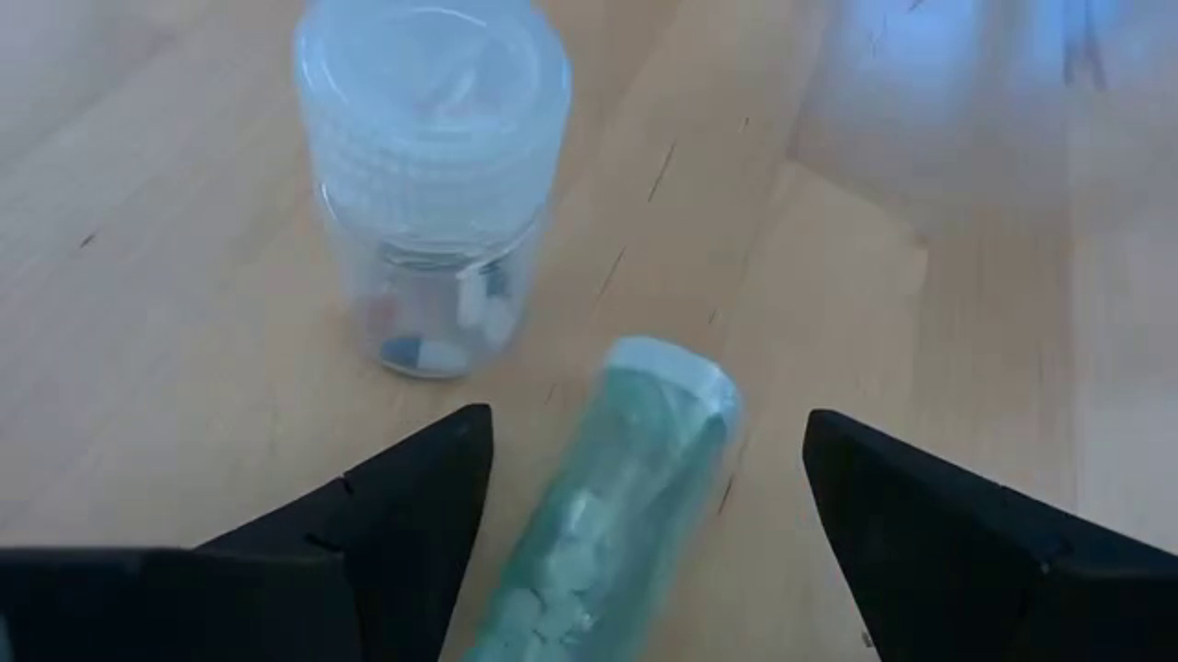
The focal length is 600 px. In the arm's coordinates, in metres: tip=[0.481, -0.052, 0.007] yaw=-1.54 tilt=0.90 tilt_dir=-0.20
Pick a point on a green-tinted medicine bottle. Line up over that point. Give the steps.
Green-tinted medicine bottle: pixel (617, 497)
Spot straight below the gripper: (649, 440)
Gap right in the image: about -0.006 m
Gap up in the image: about -0.011 m
Image right, in the arm's axes = (cos(yaw), sin(yaw)) = (cos(-1.54), sin(-1.54)) = (0.031, -1.000)
Image up, in the arm's axes = (-sin(yaw), cos(yaw)) = (1.000, 0.031)
Move = gap right * image right + gap up * image up = -0.006 * (0.031, -1.000) + (-0.011) * (1.000, 0.031) = (-0.011, 0.006) m
Goal = tip + move = (0.481, -0.052) + (-0.011, 0.006) = (0.470, -0.046) m
Distance to move = sqrt((-0.011)^2 + 0.006^2) = 0.013 m
Lined up to begin with (within 0.02 m)? 0.013 < 0.02, so yes
